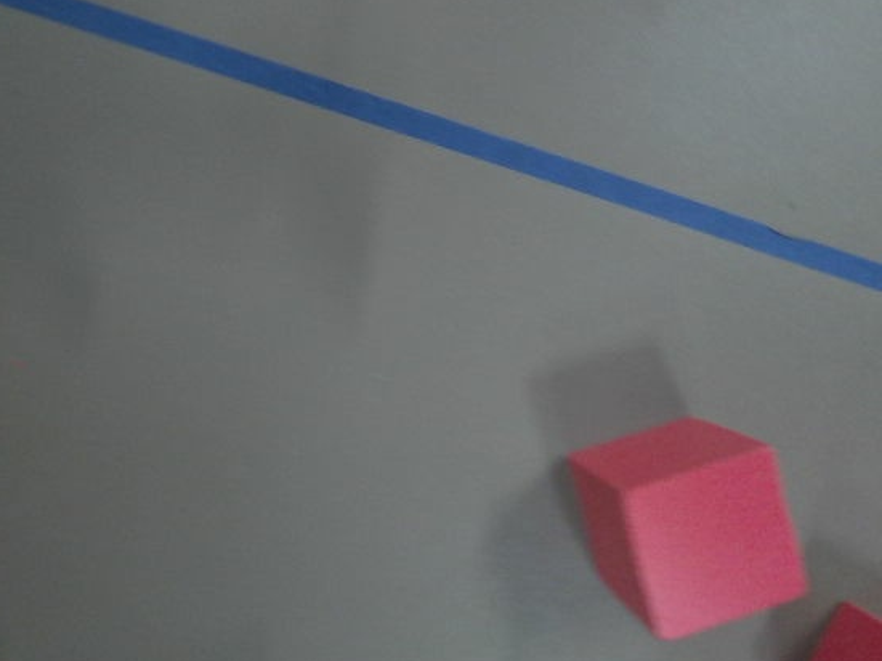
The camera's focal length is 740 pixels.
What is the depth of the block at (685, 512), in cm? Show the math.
Physical span ≈ 7.0 cm
Opposite edges: (661, 426), (717, 625)
Apparent span = √((717 − 661)² + (625 − 426)²) = 207 px
Distance from the camera = focal length × physical span / apparent span = 740 × 7.0 / 207 = 25.0 cm
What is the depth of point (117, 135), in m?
0.263
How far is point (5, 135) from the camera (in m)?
0.260
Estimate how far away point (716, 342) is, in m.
0.286
